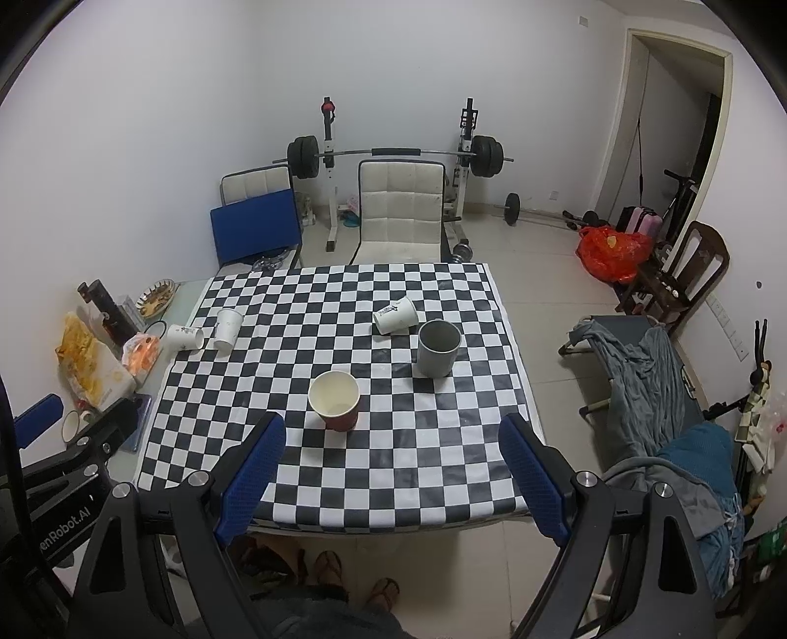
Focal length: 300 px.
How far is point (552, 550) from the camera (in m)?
0.908
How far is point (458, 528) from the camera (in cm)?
51.2
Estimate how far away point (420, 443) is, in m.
0.558
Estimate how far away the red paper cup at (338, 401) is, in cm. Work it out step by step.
True size: about 8.7 cm
Edges: (308, 398), (358, 403)
Apparent size = sqrt((358 - 308)^2 + (403 - 398)^2) = 50 px
Distance from the camera = focal length * true size / apparent size = 300 * 8.7 / 50 = 52.2 cm
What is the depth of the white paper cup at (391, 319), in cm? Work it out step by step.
True size: about 9.7 cm
Edges: (376, 327), (414, 308)
Apparent size = sqrt((414 - 376)^2 + (327 - 308)^2) = 42 px
Distance from the camera = focal length * true size / apparent size = 300 * 9.7 / 42 = 69.3 cm
